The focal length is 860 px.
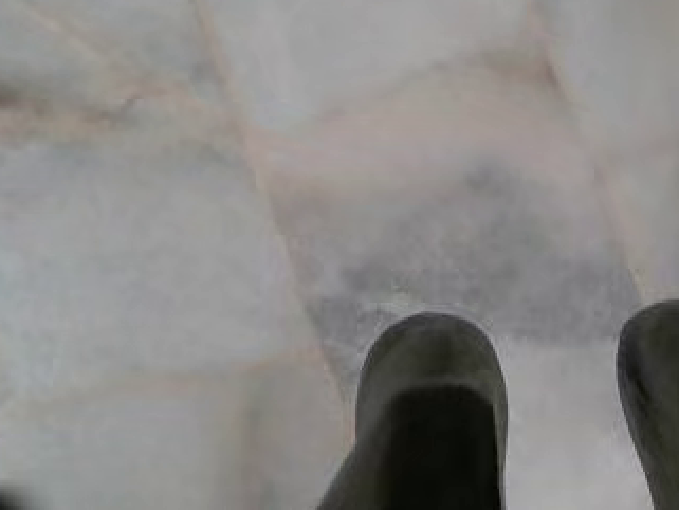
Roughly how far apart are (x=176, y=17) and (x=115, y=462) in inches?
13.92

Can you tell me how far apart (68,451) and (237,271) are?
18.4 centimetres

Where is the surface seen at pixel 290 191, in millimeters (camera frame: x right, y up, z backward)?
(-36, 50, -692)

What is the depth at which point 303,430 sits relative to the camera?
25.85 inches

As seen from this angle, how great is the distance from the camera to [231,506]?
0.65 meters

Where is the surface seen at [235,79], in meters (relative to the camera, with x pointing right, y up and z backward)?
(-0.080, 0.139, -0.712)

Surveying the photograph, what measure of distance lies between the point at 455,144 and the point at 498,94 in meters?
0.06

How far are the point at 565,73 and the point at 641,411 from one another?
2.165 ft

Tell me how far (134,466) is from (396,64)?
378 millimetres

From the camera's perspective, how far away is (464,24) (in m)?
0.71

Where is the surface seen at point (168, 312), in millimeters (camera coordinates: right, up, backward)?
(-129, -45, -678)

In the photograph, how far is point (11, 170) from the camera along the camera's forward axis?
2.310 feet

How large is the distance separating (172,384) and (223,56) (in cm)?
26.4

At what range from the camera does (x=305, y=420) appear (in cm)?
65.8

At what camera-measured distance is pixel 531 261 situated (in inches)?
26.62

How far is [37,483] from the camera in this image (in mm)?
658

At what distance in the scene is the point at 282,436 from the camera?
65.6 cm

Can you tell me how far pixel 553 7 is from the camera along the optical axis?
2.347ft
